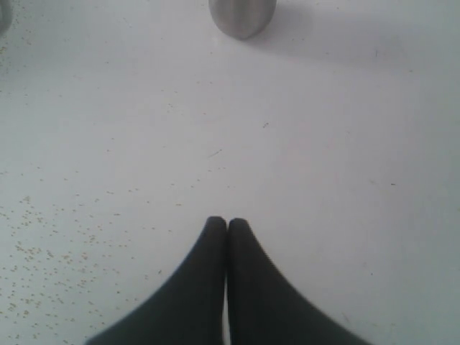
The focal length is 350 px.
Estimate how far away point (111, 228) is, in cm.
34.0
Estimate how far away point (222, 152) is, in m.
0.369
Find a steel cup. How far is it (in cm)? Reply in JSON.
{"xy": [241, 16], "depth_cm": 37.5}
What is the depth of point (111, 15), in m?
0.424
